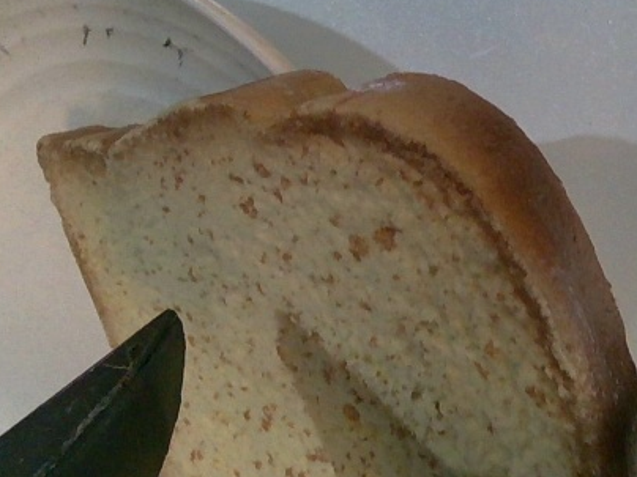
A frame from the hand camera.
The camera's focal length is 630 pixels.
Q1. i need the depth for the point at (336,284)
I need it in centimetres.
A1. 10.2 cm

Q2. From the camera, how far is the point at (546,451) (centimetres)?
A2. 8.3 cm

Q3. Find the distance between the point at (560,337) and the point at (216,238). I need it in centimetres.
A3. 6.8 cm

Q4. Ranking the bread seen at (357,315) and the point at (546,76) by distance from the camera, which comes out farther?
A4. The point at (546,76)

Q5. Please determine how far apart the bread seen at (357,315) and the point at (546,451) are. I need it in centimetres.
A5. 3.5 cm

